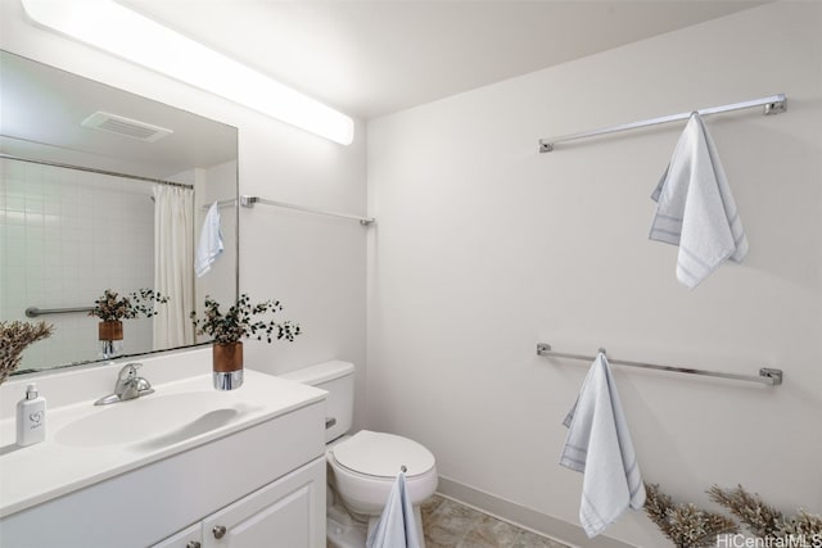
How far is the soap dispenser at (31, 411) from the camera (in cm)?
92.4
